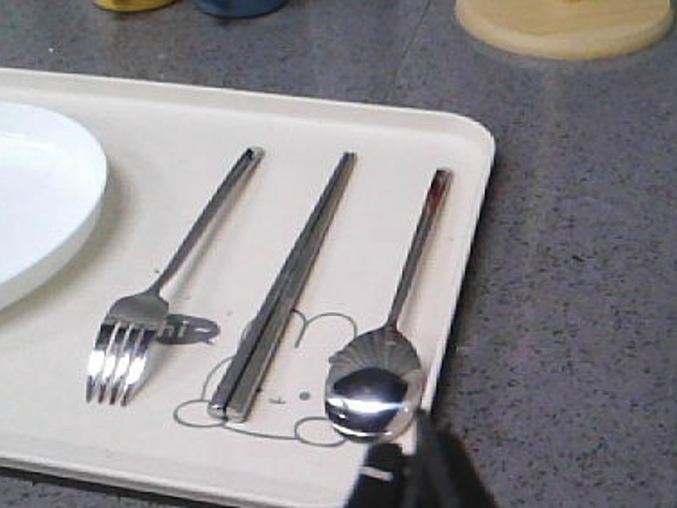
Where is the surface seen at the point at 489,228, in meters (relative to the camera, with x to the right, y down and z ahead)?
(0.073, -0.012, 0.426)

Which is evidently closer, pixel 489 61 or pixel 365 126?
pixel 365 126

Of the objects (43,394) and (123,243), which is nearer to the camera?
(43,394)

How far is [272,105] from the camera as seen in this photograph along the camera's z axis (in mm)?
512

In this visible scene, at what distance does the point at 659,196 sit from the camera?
1.444ft

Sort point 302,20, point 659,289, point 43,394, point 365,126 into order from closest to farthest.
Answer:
1. point 43,394
2. point 659,289
3. point 365,126
4. point 302,20

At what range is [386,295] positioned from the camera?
0.391m

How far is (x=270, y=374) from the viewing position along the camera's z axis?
0.357 meters

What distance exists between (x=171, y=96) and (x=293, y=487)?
288 mm

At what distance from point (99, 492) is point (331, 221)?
0.174 meters

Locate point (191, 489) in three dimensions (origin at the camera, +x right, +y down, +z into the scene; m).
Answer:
(-0.049, 0.078, 0.299)

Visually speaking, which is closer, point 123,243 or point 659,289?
point 659,289

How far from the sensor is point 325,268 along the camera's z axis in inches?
16.04

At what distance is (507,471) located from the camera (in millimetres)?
312

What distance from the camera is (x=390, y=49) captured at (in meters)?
0.584

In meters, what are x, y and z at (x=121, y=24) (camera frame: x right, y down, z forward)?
(-0.150, -0.159, 0.630)

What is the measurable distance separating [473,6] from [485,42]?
35 millimetres

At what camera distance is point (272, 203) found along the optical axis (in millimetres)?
449

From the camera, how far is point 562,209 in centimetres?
43.6

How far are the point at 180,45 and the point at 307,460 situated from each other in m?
0.364

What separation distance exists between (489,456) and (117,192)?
24.5cm

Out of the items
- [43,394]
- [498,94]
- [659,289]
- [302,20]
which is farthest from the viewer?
[302,20]

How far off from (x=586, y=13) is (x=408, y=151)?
19.8 cm
